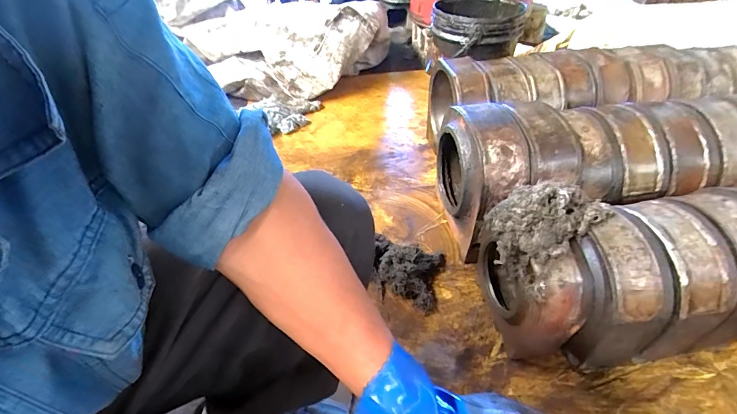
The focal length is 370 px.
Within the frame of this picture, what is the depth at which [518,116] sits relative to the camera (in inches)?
30.89

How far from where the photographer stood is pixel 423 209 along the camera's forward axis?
1.033m

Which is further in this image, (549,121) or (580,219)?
(549,121)

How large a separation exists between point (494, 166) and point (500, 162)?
1.3cm

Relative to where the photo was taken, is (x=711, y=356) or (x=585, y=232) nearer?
(x=585, y=232)

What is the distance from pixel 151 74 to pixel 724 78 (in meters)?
1.367

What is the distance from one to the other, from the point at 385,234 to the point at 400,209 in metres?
0.104

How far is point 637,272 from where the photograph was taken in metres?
0.573

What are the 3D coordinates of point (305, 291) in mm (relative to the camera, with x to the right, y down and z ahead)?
(-49, 66, 290)

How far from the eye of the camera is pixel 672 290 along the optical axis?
58.2cm

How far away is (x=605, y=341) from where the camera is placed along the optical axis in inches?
23.88

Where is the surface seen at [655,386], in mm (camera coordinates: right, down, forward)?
(514, 321, 665)

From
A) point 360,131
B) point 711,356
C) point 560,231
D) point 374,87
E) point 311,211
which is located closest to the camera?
point 311,211

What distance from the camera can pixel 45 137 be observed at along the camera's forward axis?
0.171 meters

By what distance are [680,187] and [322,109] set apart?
1.129 meters

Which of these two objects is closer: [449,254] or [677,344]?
[677,344]

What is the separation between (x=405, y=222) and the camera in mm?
995

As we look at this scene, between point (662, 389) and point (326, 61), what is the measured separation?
1.357 meters

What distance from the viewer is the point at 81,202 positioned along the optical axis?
0.727 ft

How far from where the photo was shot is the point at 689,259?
0.581 meters

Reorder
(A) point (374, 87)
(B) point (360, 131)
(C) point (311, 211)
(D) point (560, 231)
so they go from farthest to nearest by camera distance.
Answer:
(A) point (374, 87) → (B) point (360, 131) → (D) point (560, 231) → (C) point (311, 211)

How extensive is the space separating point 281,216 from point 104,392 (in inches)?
7.31

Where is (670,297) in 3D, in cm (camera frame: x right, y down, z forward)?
(47.5, 14.2, 58.3)
